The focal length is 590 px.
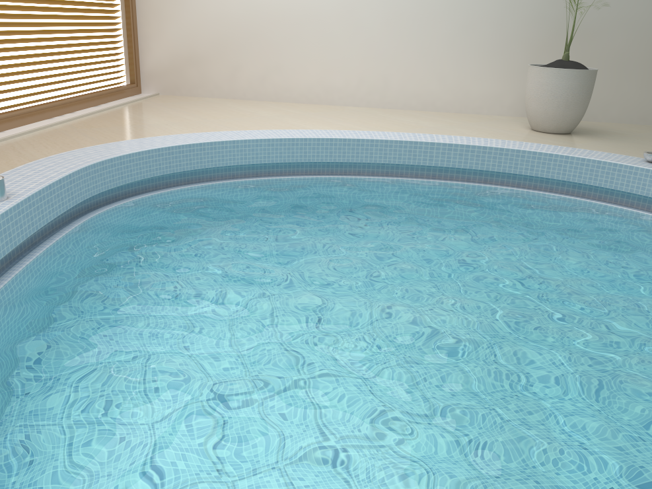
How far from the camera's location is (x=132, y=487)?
5.36ft

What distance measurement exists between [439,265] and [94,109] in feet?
14.6

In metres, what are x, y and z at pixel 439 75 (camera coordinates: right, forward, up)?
(1.34, 6.93, 2.01)

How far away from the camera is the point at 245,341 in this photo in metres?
2.38

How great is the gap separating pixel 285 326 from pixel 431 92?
204 inches

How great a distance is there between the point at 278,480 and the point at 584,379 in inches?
49.9

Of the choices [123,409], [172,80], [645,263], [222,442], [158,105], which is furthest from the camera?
[172,80]

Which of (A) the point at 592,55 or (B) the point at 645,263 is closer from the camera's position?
(B) the point at 645,263

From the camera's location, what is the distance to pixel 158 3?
7012mm

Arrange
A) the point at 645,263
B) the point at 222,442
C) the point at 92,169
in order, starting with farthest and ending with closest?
the point at 92,169, the point at 645,263, the point at 222,442

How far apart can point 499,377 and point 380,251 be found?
1.30 m

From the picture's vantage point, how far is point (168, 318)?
2540 mm

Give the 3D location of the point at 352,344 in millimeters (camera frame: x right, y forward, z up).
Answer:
(108, 2404, -410)

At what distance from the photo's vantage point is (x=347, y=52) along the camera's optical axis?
6958 millimetres

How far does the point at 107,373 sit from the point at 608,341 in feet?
6.72

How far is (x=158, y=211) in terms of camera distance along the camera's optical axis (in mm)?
3882

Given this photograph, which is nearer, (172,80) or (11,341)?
(11,341)

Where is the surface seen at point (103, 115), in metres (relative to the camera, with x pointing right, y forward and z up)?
(-2.20, 5.78, 1.28)

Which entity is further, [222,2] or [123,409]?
[222,2]

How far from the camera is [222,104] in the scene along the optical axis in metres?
6.83

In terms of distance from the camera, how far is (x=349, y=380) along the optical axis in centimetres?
217

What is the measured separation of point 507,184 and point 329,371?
10.7ft

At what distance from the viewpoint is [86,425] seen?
1.86 metres
